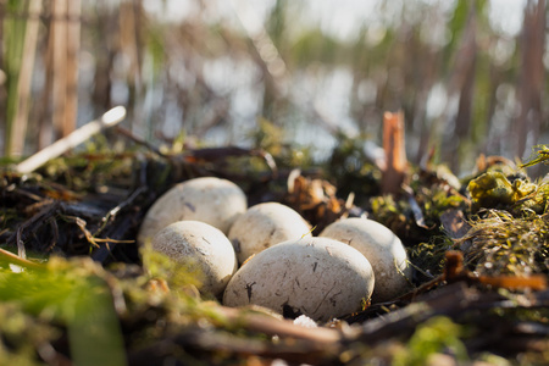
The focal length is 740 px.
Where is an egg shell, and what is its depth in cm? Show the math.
Pixel: (304, 279)
Edge pixels: (228, 283), (372, 276)
Span in the image = sqrt((372 - 228)^2 + (283 - 276)^2) = 144 px
Physical span ≈ 5.1 cm
Depth = focal length * physical span / span in the image = 740 * 5.1 / 144 = 26.2 cm
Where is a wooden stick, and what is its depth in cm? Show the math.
Pixel: (72, 139)
Edge pixels: (17, 171), (125, 109)
Span in the image = sqrt((125 - 17)^2 + (171 - 109)^2) = 125 px
Physical span ≈ 6.3 cm
Depth = focal length * physical span / span in the image = 740 * 6.3 / 125 = 37.3 cm
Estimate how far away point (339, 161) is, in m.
0.40
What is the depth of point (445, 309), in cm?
21.6
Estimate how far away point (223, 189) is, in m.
0.32
